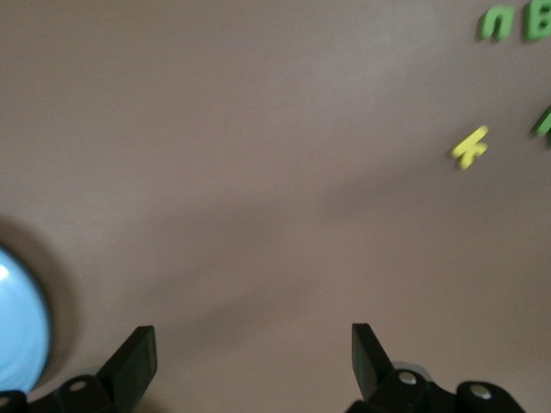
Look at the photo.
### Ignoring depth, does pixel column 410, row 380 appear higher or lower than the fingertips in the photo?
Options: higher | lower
lower

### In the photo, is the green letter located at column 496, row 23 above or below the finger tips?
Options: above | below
above

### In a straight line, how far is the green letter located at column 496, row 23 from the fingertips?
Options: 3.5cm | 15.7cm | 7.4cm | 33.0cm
33.0cm

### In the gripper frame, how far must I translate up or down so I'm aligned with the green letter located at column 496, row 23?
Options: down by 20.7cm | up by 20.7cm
up by 20.7cm

